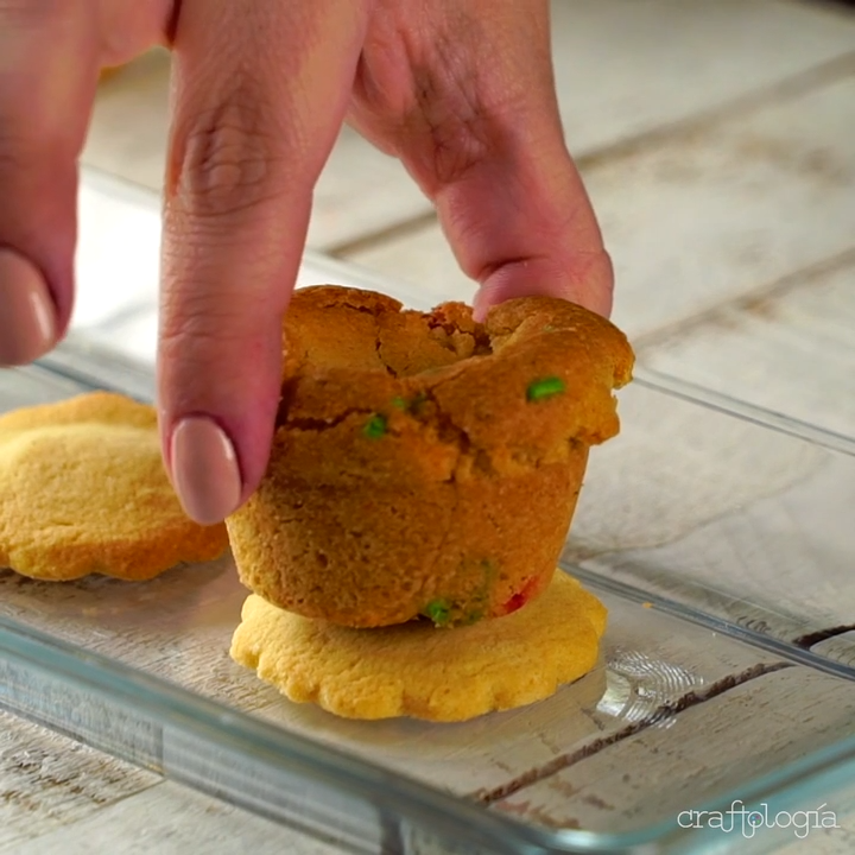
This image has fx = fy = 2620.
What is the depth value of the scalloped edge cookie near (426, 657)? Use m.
0.341 m
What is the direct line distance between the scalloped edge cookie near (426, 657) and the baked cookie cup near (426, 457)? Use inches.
1.3 in
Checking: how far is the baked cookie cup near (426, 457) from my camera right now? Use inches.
12.7 in
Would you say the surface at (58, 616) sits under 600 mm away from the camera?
yes
